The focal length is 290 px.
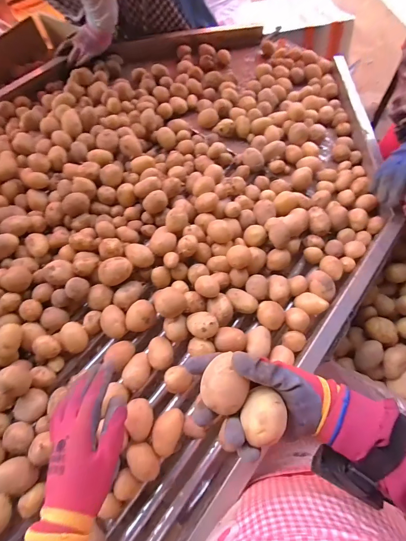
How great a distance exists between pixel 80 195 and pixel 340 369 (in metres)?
0.59

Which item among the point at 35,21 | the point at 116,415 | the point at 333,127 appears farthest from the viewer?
the point at 35,21

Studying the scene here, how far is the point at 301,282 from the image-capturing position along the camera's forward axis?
0.54 metres

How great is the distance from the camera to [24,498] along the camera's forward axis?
0.41 m

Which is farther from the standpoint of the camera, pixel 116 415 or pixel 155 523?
pixel 155 523

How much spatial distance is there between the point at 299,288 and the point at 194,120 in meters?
0.54

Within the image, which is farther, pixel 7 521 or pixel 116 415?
pixel 7 521

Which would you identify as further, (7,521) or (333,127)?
(333,127)

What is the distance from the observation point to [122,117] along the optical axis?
693mm

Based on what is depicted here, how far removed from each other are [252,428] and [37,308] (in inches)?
16.63

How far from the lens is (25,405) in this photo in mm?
452

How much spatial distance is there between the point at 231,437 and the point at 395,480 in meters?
0.15

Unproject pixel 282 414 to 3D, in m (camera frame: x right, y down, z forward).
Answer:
(0.079, 0.144, 0.285)

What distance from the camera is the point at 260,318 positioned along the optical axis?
0.51 metres

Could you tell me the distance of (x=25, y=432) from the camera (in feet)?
1.42

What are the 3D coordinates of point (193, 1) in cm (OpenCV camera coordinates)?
(-2.8, -81.2, 86.0)

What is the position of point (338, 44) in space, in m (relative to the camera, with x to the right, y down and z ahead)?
(0.621, -1.034, 1.306)

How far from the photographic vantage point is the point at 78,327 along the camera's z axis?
1.630 feet

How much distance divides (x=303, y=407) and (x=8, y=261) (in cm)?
57.0

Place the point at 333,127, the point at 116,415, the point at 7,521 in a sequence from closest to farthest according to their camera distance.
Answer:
the point at 116,415, the point at 7,521, the point at 333,127

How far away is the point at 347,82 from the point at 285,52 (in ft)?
0.67

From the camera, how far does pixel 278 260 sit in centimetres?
54.8

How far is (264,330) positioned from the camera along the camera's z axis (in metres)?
0.50
